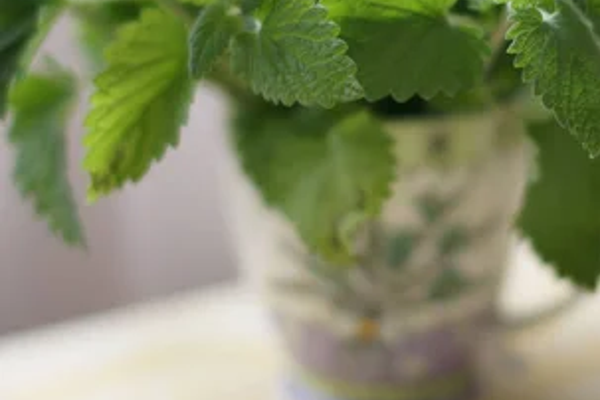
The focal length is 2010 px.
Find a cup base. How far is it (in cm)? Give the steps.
Location: (385, 397)
Endpoints: (290, 395), (478, 395)
Span in the image = 478 − 290 = 188 px
Physical span ≈ 5.6 cm
Distance from the camera = focal length × physical span / span in the image = 2010 × 5.6 / 188 = 59.9 cm
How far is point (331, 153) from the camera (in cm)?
52.7
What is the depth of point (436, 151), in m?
0.562
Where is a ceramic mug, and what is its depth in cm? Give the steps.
Location: (400, 274)
Endpoints: (298, 397), (523, 123)
Span in the image = √((523 − 298)² + (397 − 123)²) = 355 px
Physical span ≈ 10.3 cm
Distance from the camera = focal length × physical span / span in the image = 2010 × 10.3 / 355 = 58.3 cm
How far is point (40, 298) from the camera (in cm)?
76.7
